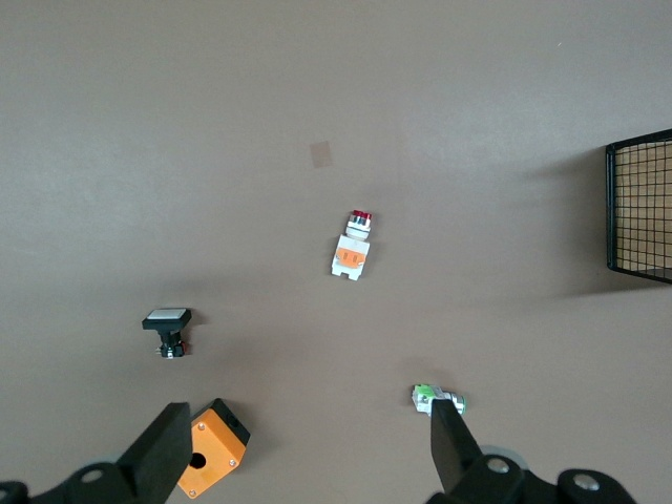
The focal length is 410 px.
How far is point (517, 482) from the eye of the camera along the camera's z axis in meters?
0.10

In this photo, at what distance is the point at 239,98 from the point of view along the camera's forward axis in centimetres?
49.2

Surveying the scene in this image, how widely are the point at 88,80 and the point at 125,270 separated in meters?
0.24

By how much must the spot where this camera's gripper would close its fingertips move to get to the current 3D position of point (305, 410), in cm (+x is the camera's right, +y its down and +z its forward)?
(-3.6, 14.4, 38.2)

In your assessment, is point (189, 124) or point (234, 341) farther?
point (234, 341)

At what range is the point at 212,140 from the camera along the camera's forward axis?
499mm

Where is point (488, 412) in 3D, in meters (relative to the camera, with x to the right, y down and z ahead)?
(0.201, 0.209, 0.545)

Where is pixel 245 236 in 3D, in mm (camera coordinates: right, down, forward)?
(-119, -25, 515)

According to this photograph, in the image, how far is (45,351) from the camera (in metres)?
0.54

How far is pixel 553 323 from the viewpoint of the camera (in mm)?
527

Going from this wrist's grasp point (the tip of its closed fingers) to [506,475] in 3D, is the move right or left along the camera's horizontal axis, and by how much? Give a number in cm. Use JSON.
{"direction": "right", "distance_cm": 5.2}

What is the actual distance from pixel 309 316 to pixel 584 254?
361 millimetres

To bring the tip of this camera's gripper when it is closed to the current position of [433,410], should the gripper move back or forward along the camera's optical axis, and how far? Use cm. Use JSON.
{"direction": "back", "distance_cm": 2.1}

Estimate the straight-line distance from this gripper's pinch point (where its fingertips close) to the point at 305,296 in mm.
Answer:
362

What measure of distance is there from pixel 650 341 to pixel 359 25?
0.55m

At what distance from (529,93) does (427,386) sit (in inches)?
15.27

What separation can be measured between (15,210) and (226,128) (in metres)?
0.29

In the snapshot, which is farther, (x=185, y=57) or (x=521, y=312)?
(x=521, y=312)

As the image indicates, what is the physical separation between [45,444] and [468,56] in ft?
2.47

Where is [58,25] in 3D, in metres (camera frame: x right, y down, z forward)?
(-0.335, -0.275, 0.481)

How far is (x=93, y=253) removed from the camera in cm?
51.8

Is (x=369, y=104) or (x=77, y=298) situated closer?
(x=369, y=104)

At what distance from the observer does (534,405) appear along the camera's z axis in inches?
21.38

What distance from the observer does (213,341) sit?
21.02 inches

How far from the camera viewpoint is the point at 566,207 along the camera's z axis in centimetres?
50.7
